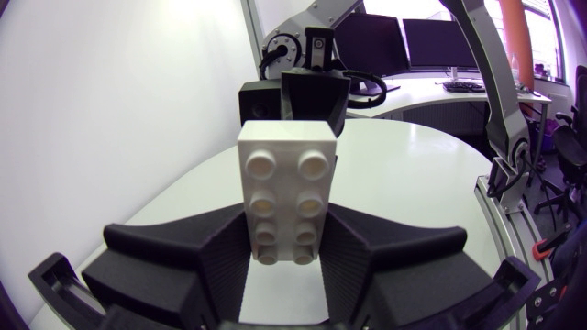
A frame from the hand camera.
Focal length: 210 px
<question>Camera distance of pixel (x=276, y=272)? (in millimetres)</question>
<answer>278mm.</answer>
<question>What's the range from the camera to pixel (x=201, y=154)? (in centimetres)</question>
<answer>Approximately 81.4cm.</answer>
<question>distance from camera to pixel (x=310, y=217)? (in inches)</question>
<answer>Close to 3.3in.</answer>
